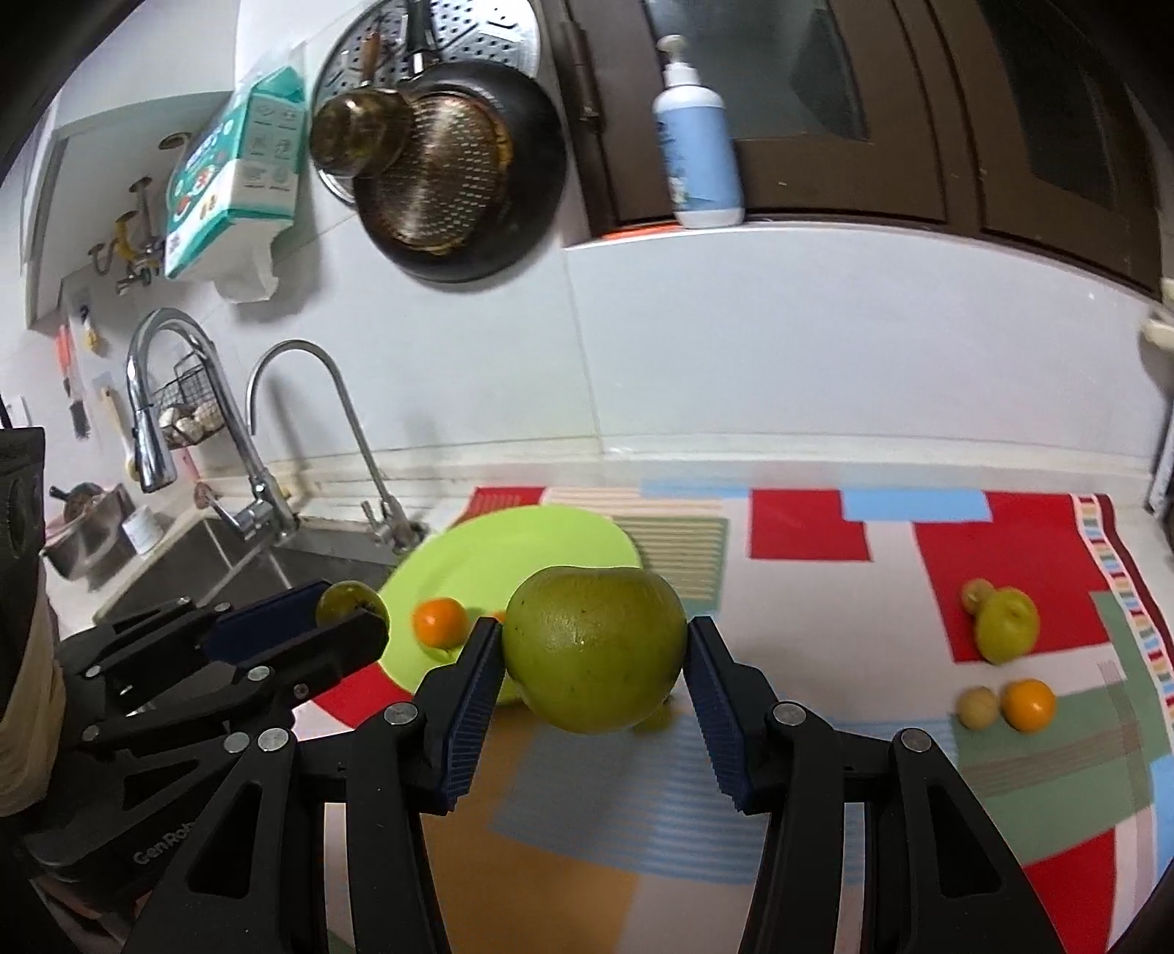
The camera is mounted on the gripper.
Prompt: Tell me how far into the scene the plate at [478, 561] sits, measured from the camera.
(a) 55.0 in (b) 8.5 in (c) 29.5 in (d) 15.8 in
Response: d

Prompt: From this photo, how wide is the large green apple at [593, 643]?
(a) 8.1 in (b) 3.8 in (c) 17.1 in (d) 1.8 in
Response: d

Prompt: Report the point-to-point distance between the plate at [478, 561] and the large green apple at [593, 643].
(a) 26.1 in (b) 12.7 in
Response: b

